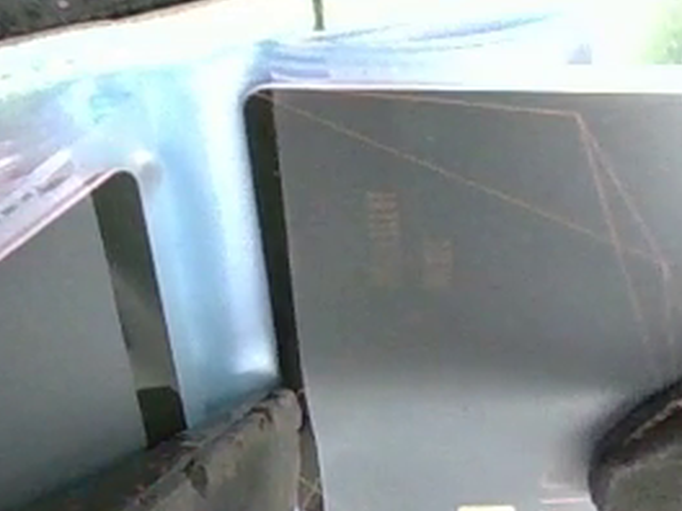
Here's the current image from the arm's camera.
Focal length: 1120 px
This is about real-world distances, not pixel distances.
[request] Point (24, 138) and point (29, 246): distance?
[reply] 10 millimetres
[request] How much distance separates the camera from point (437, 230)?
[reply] 134 millimetres
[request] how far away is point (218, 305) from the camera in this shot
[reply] 135 millimetres
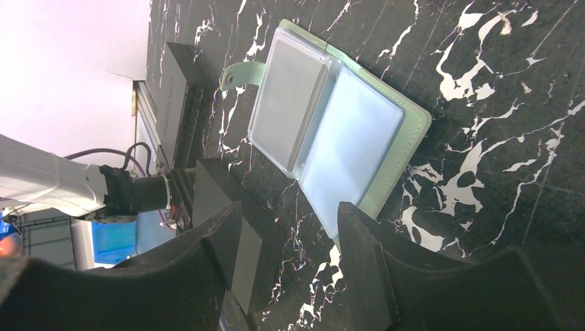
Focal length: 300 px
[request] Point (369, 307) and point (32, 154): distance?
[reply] 400 millimetres
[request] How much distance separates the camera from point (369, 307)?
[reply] 92 millimetres
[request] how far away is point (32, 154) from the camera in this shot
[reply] 331 millimetres
